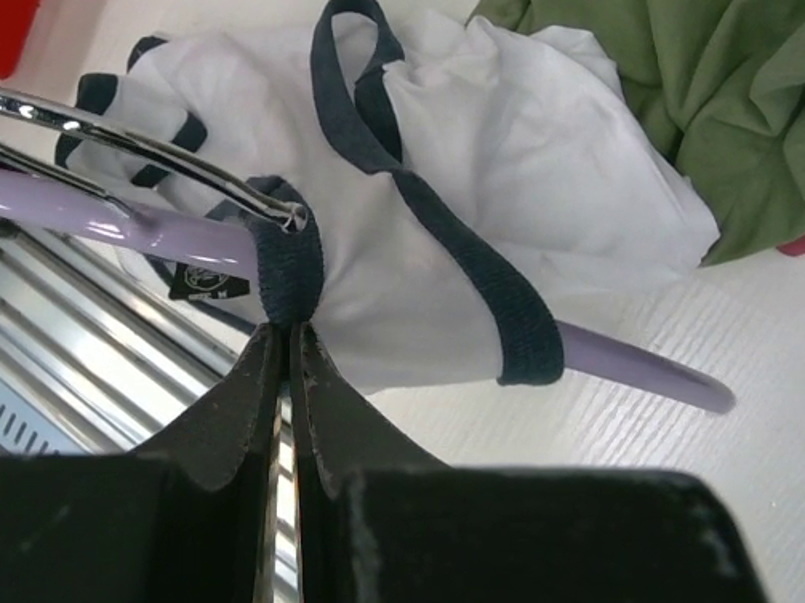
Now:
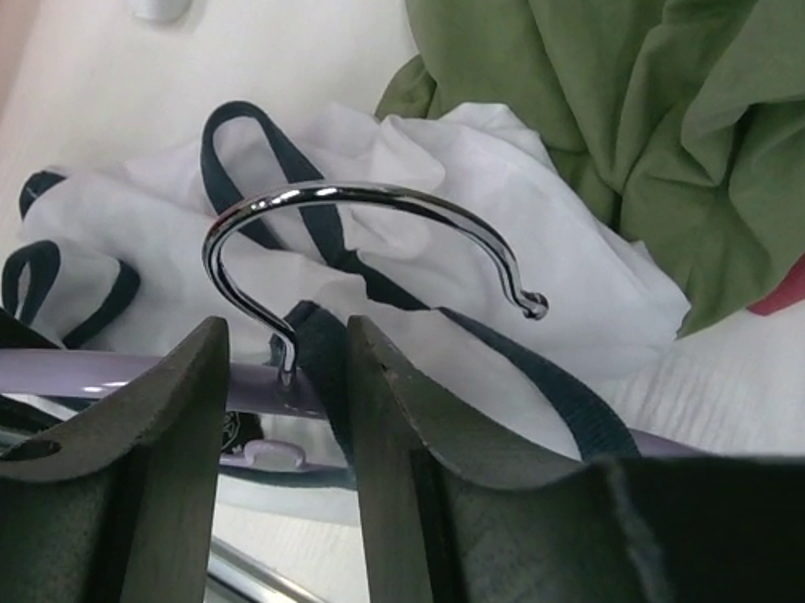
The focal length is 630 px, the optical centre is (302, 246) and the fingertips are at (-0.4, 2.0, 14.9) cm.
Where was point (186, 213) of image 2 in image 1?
[276, 85]
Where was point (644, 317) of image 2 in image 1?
[674, 240]
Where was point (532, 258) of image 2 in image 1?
[583, 170]
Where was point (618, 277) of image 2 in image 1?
[662, 202]
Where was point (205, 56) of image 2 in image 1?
out of view
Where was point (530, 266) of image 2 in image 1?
[580, 177]
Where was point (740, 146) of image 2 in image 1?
[804, 103]
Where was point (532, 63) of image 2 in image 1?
out of view
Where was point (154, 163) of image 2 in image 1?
[253, 39]
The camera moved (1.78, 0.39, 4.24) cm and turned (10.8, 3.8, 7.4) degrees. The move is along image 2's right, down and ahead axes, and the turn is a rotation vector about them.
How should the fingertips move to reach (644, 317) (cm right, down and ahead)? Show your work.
In image 1: (674, 240)
Lens distortion: small, but there's too little parallax to triangulate reliably
Depth ≈ 24.3 cm
Right of the camera = (x - centre x) * depth / focal length = (644 - 302) * 24.3 / 630 = 13.2 cm
Down from the camera = (y - centre y) * depth / focal length = (317 - 246) * 24.3 / 630 = 2.7 cm
From the fingertips = (right, down, depth) - fingertips = (13.2, 2.7, 24.3) - (-0.4, 2.0, 14.9) = (13.6, 0.7, 9.4) cm
Between the fingers? no
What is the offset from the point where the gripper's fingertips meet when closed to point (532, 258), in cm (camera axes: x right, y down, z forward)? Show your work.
In image 1: (583, 170)
Lens distortion: small
With the camera's turn undone = (583, 170) rotated by (-10.8, -3.8, -7.4) degrees = (528, 258)
Shift in x = 528 - 532 = -4 px, too small to triangulate
Depth ≈ 25.1 cm
Right of the camera = (x - centre x) * depth / focal length = (532 - 302) * 25.1 / 630 = 9.2 cm
Down from the camera = (y - centre y) * depth / focal length = (258 - 246) * 25.1 / 630 = 0.5 cm
From the fingertips = (right, down, depth) - fingertips = (9.2, 0.5, 25.1) - (-0.4, 2.0, 14.9) = (9.6, -1.5, 10.2) cm
Between the fingers? no
